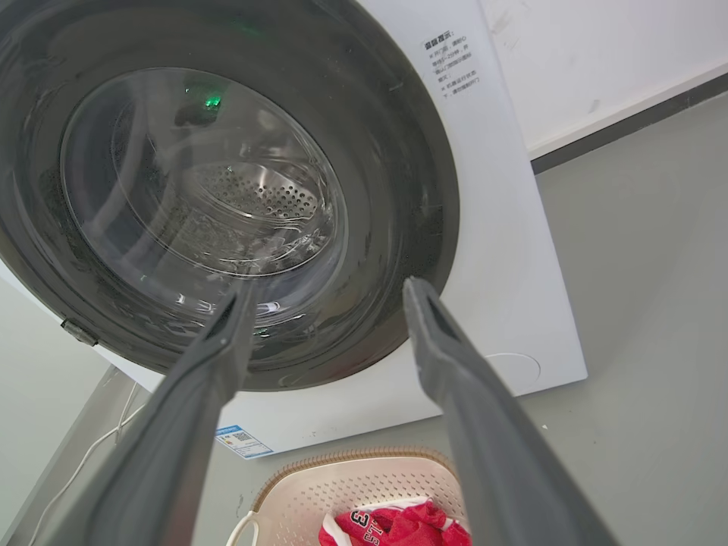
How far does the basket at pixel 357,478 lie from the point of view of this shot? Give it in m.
0.51
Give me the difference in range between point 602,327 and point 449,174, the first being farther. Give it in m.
0.32
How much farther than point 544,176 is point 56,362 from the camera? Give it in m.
0.16
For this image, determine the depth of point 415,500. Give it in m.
0.51
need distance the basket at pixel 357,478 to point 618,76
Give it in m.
0.96
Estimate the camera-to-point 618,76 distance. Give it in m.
0.85
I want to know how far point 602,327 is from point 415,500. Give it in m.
0.39
